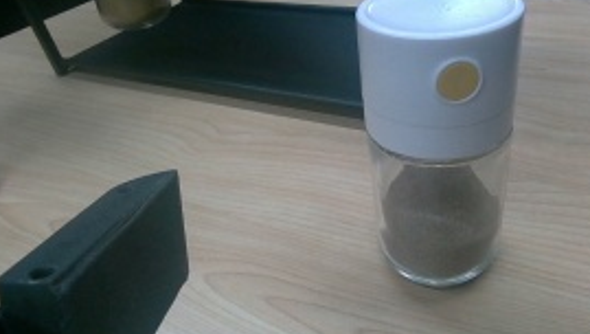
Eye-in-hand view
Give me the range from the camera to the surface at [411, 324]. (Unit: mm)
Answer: The camera is 237 millimeters from the surface at [411, 324].
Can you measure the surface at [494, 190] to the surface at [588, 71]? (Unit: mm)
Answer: They're about 272 millimeters apart.
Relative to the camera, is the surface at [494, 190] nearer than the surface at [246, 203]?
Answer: Yes
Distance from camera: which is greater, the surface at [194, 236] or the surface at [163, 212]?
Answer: The surface at [194, 236] is further.
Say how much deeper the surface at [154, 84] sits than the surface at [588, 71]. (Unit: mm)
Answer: Around 115 millimeters, I think.
